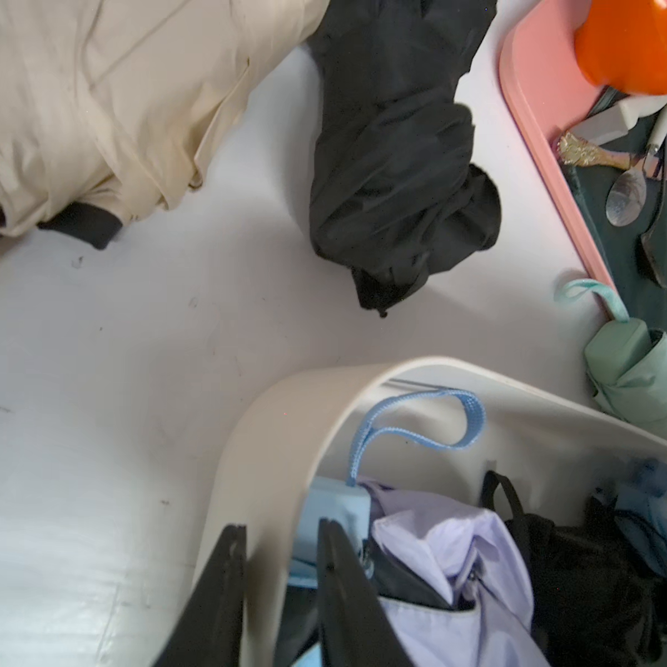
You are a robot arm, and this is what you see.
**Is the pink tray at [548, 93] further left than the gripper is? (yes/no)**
No.

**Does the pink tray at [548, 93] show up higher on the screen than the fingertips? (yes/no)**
Yes.

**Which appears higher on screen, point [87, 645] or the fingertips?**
The fingertips.

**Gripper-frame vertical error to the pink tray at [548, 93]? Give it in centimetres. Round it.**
Up: 11 centimetres.

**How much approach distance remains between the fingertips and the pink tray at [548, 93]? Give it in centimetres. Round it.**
About 26 centimetres.

